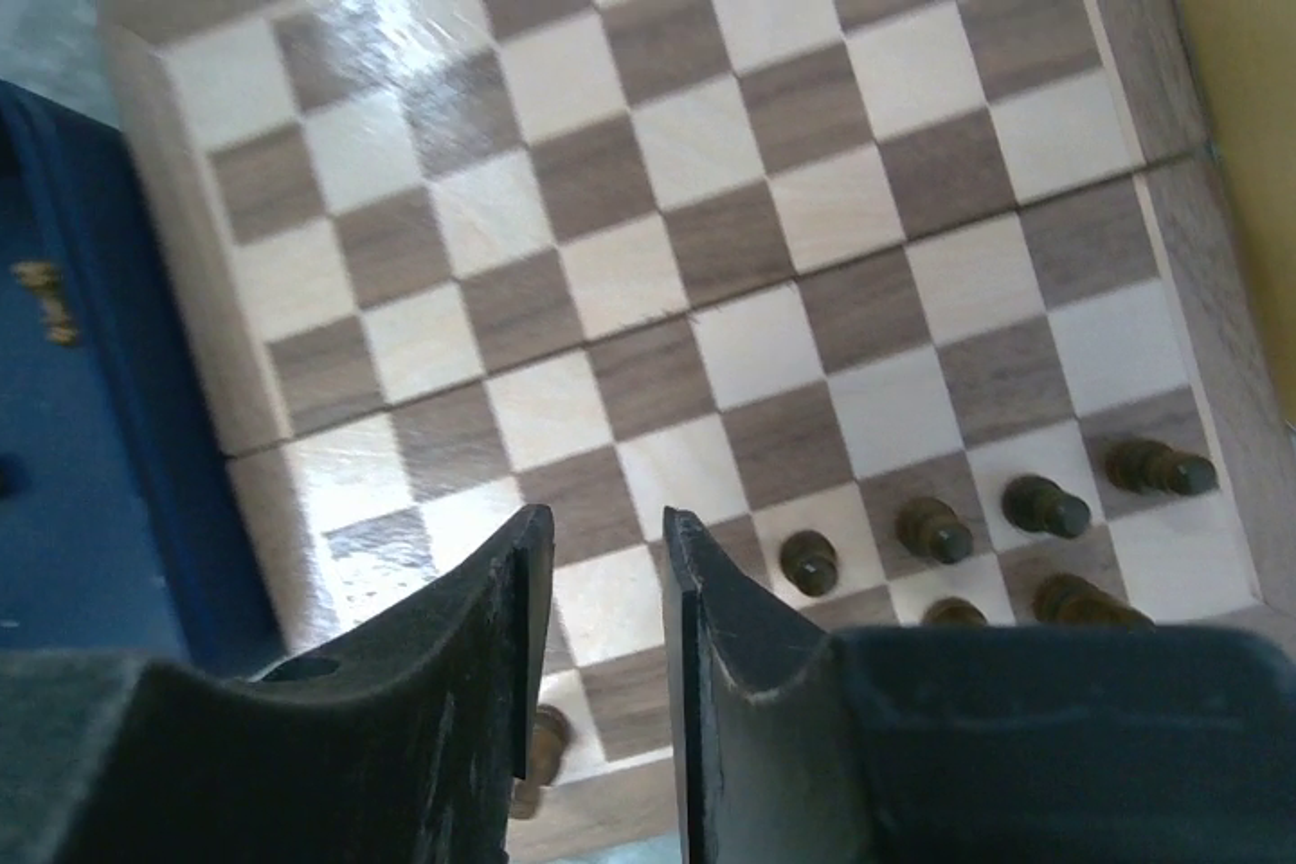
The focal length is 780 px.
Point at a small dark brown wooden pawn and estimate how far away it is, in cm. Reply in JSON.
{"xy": [1149, 468], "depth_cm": 19.5}
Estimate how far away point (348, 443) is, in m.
0.230
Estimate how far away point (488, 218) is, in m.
0.223
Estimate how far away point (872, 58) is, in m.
0.210
